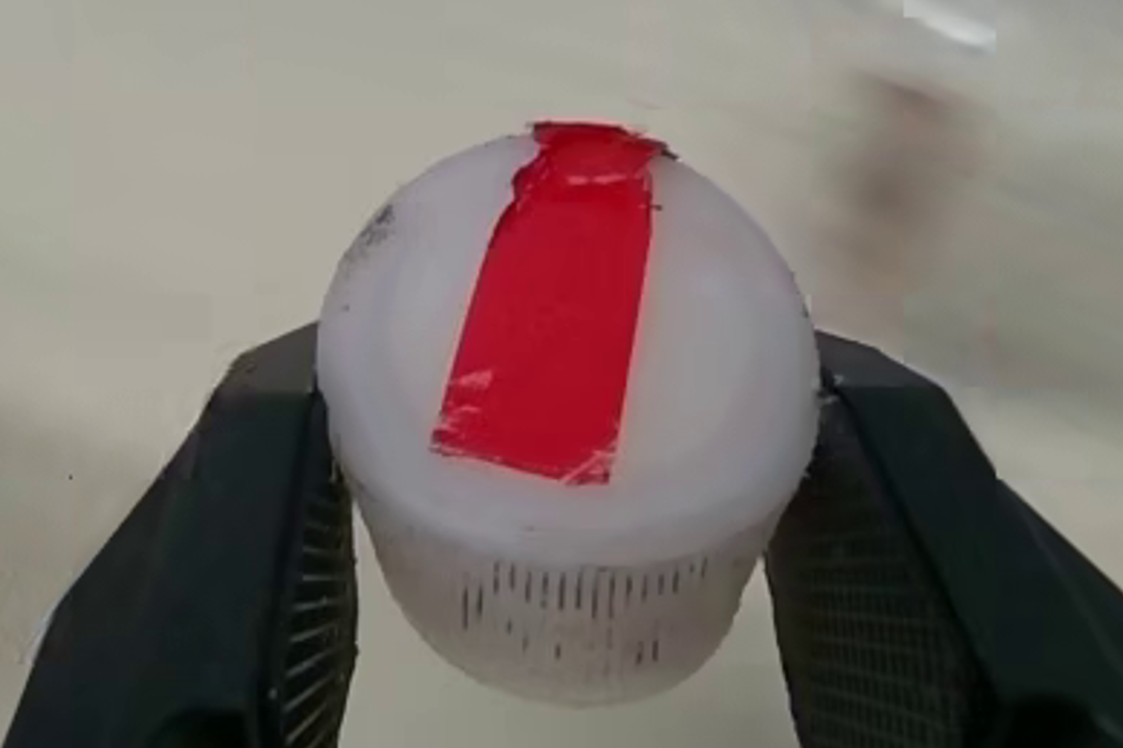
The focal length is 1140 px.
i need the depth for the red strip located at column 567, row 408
around 70 mm
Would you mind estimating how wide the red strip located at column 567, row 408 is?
around 11 mm
